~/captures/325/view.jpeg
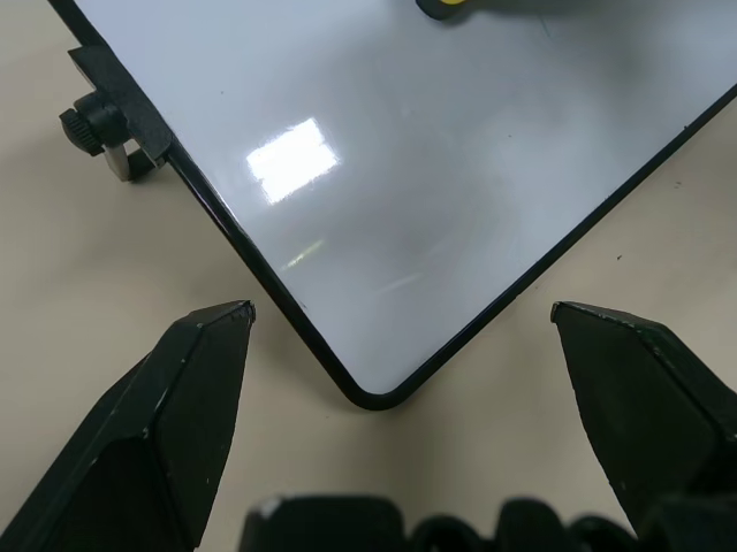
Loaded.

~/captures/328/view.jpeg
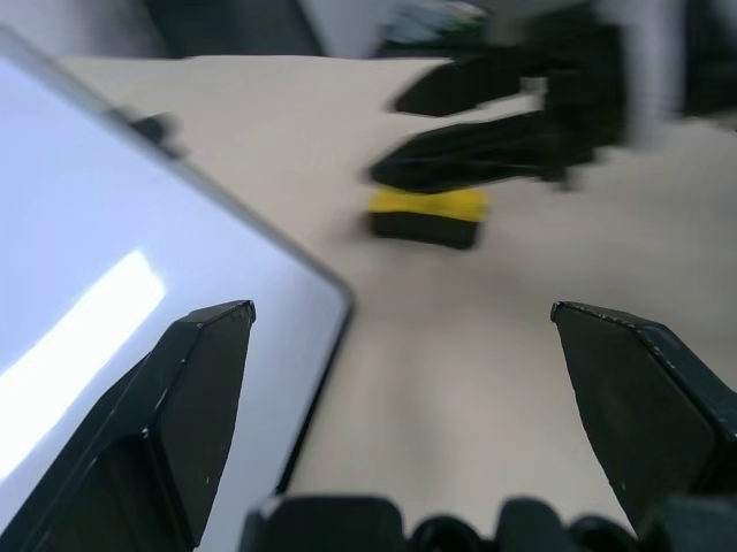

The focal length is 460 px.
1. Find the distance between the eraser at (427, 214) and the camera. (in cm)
26.4 cm
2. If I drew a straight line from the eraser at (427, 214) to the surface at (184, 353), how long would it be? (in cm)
21.1 cm
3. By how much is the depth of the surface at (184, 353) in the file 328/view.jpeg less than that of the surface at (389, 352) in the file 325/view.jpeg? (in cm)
7.1 cm
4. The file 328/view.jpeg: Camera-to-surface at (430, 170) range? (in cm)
21.4 cm
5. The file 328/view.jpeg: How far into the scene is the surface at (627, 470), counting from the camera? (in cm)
7.6 cm
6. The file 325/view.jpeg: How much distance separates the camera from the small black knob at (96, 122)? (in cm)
11.6 cm
